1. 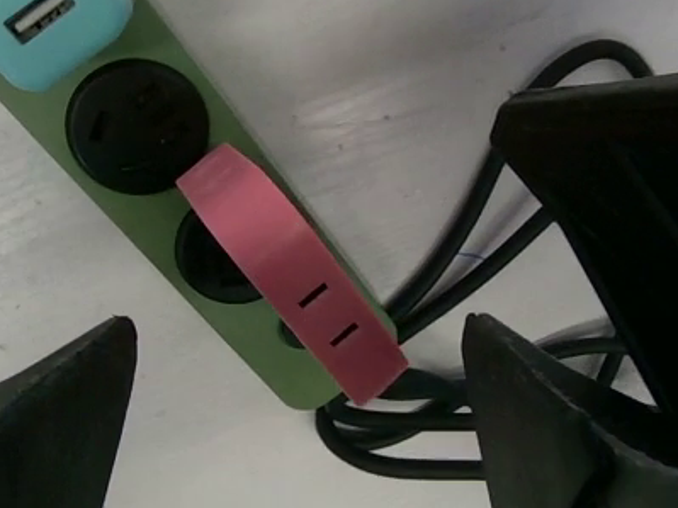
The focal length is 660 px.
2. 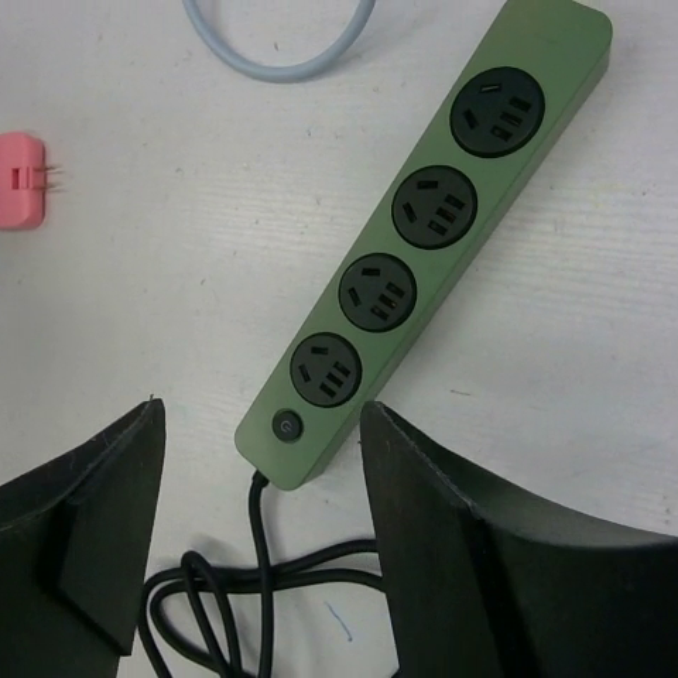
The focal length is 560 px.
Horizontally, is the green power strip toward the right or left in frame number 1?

Left

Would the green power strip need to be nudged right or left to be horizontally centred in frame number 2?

Left

